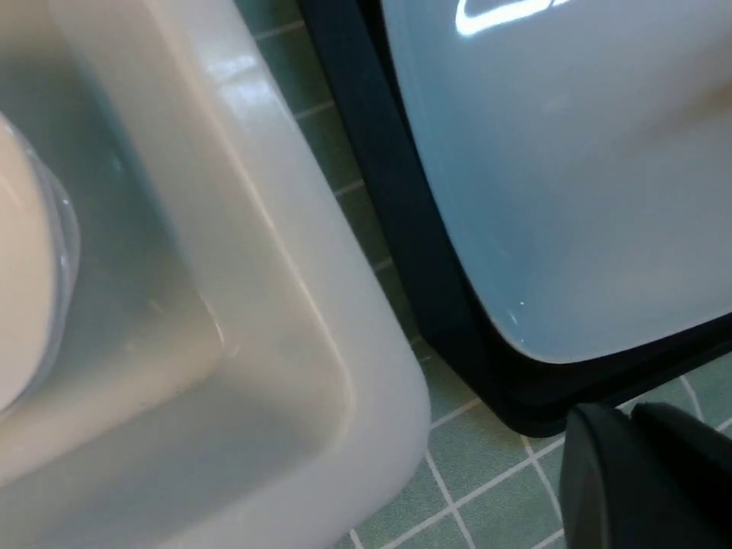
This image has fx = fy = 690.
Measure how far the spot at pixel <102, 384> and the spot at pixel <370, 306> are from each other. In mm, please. 160 millimeters or so.
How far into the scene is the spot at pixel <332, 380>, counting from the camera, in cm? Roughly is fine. The spot at pixel <332, 380> sits about 17 centimeters away.
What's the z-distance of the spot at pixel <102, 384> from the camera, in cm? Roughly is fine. Looks like 28 centimeters.
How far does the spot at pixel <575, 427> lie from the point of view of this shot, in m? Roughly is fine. The spot at pixel <575, 427> sits about 0.11 meters away.
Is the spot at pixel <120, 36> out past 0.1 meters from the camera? yep
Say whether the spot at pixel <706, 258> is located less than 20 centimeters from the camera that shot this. nope
